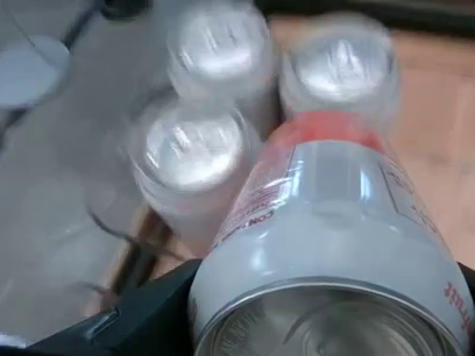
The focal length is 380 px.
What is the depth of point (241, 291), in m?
0.07
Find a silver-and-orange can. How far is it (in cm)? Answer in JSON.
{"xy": [344, 268], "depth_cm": 7.1}
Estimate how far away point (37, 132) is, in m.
1.41
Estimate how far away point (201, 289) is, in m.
0.08
